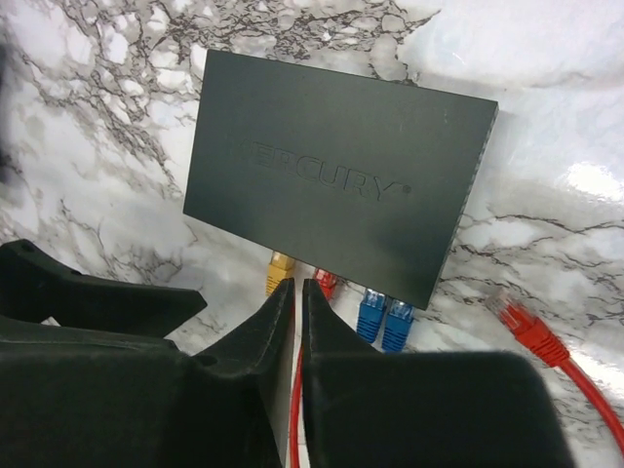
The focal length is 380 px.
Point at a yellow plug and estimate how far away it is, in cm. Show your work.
Position in the image: (283, 265)
Edge pixels: (267, 272), (291, 277)
Span in the image = sqrt((291 - 267)**2 + (277 - 272)**2) = 25 px
Physical span ~ 1.5 cm
Distance from the camera = focal length * physical span / span in the image = 380 * 1.5 / 25 = 22.8 cm
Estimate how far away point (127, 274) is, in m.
0.31
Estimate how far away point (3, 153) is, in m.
0.37
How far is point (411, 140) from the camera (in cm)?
17.4
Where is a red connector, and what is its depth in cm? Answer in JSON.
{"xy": [527, 327], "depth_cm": 17.9}
